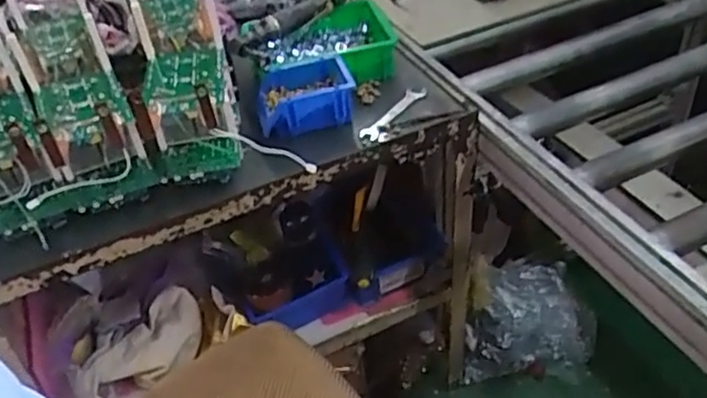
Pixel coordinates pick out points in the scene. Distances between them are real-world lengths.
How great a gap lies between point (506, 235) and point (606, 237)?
659mm

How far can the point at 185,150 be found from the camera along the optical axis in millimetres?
945

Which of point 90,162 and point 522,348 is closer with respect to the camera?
point 90,162

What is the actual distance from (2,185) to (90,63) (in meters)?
0.235

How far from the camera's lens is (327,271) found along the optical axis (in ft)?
3.872

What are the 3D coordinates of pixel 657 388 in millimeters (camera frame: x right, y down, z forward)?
(643, 400, 1397)

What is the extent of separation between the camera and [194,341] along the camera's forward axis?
3.909ft

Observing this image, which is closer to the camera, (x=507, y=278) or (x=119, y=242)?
(x=119, y=242)

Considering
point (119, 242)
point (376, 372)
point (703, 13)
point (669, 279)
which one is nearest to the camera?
point (669, 279)

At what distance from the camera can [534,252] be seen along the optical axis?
1597 millimetres

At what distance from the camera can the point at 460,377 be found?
4.825 ft

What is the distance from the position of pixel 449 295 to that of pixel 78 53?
2.557 feet

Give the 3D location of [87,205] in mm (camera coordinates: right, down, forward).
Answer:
(-359, 9, 892)

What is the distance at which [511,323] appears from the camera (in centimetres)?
147.0

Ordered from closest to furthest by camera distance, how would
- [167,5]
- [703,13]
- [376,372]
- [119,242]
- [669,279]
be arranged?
[669,279] < [119,242] < [167,5] < [703,13] < [376,372]

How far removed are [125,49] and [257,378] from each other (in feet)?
2.194

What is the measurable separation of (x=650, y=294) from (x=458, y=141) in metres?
0.376

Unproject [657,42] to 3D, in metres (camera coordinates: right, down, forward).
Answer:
(0.598, -0.309, 1.302)

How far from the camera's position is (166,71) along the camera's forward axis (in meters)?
0.957

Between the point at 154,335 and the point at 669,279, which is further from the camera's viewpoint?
the point at 154,335

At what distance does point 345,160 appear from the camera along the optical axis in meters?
0.956

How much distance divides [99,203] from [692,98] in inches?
45.75

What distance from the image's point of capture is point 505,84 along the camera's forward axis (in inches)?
46.13
